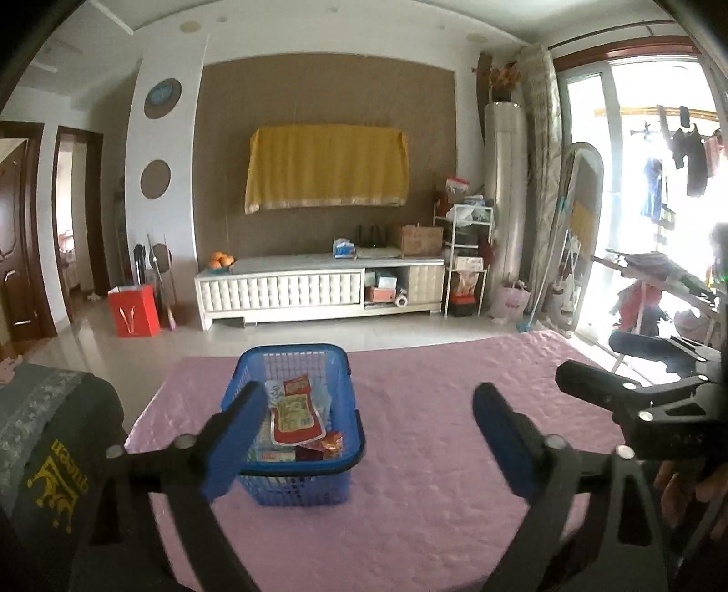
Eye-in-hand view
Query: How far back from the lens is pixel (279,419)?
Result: It's 0.40 meters away.
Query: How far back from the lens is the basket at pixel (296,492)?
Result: It's 0.27 meters away.
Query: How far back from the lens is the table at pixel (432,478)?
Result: It's 0.35 meters away.
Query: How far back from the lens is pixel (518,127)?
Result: It's 1.56 meters away.
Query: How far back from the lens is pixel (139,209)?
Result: It's 1.54 meters away.
